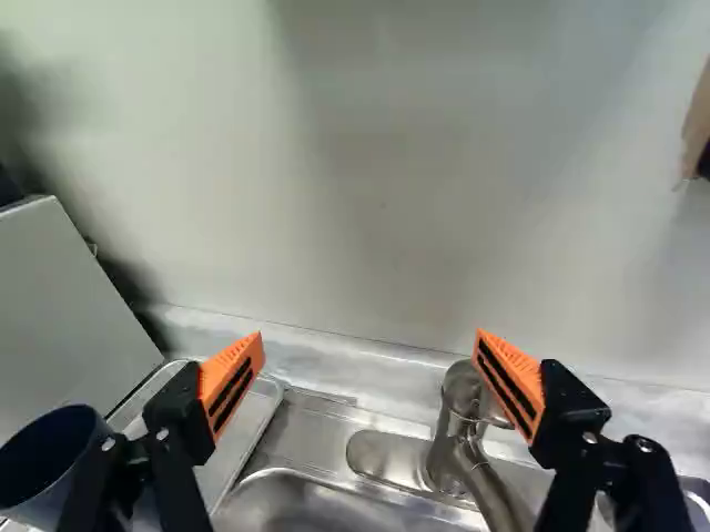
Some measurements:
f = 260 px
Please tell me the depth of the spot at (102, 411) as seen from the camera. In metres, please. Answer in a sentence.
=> The spot at (102, 411) appears at a camera distance of 0.366 metres.
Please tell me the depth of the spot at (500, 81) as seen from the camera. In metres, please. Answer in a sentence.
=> The spot at (500, 81) appears at a camera distance of 0.196 metres.
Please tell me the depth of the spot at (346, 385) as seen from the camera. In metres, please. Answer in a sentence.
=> The spot at (346, 385) appears at a camera distance of 0.419 metres.
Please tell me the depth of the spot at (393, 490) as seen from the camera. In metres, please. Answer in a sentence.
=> The spot at (393, 490) appears at a camera distance of 0.315 metres.
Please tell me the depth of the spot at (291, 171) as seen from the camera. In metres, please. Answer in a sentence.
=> The spot at (291, 171) appears at a camera distance of 0.280 metres.
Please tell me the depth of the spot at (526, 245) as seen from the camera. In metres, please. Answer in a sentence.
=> The spot at (526, 245) appears at a camera distance of 0.259 metres.
